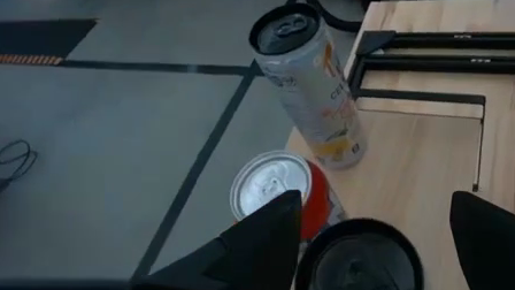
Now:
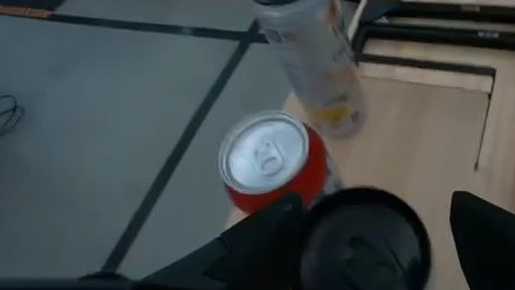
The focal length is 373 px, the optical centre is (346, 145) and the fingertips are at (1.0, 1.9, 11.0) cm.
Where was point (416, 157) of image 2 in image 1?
[415, 184]
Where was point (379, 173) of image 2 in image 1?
[379, 204]
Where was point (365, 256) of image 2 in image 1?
[366, 282]
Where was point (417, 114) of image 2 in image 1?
[414, 143]
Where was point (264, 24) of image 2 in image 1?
[267, 71]
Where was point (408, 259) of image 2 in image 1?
[404, 282]
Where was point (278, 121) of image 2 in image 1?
[283, 159]
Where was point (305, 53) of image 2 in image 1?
[304, 94]
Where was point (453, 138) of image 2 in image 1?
[449, 164]
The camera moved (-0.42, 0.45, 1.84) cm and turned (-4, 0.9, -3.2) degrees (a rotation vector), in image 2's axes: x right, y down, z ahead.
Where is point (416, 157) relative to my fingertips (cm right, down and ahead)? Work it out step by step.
In image 1: (415, 184)
Lens distortion: small
Corrected for the turn = (415, 184) rotated by (4, -0.9, 3.2) degrees = (407, 161)
Disparity in x = 407 − 416 = -9 px, too small to triangulate
Depth by eye ≈ 32.6 cm
Right of the camera = (x − centre x) × depth ÷ focal length = (416 − 346) × 32.6 ÷ 373 = 6.1 cm
Down from the camera = (y − centre y) × depth ÷ focal length = (157 − 145) × 32.6 ÷ 373 = 1.0 cm
Offset = (right, down, depth) − fingertips = (6.1, 1.0, 32.6) − (1.0, 1.9, 11.0) = (5.1, -0.9, 21.6) cm
Between the fingers? no
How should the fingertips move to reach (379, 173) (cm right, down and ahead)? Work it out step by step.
In image 1: (379, 204)
Lens distortion: small
Corrected for the turn = (379, 204) rotated by (4, -0.9, 3.2) degrees = (370, 179)
Disparity in x = 370 − 379 = -9 px, too small to triangulate
Depth by eye ≈ 32.4 cm
Right of the camera = (x − centre x) × depth ÷ focal length = (379 − 346) × 32.4 ÷ 373 = 2.9 cm
Down from the camera = (y − centre y) × depth ÷ focal length = (173 − 145) × 32.4 ÷ 373 = 2.4 cm
Offset = (right, down, depth) − fingertips = (2.9, 2.4, 32.4) − (1.0, 1.9, 11.0) = (1.9, 0.5, 21.4) cm
Between the fingers? no
